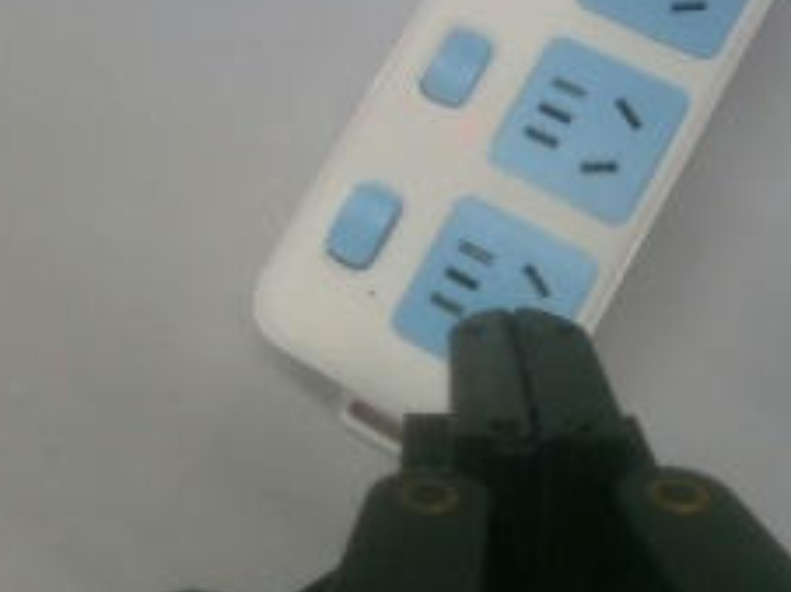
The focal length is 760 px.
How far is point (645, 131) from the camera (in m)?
0.16
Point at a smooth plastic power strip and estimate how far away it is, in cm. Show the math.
Pixel: (484, 204)
Edges: (393, 53), (660, 206)
Apparent size = sqrt((660 - 393)**2 + (206 - 53)**2) = 308 px
Actual size ~ 7.0 cm
Distance = focal length * actual size / apparent size = 760 * 7.0 / 308 = 17.3 cm
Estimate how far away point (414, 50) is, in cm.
17.5
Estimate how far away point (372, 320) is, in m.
0.17
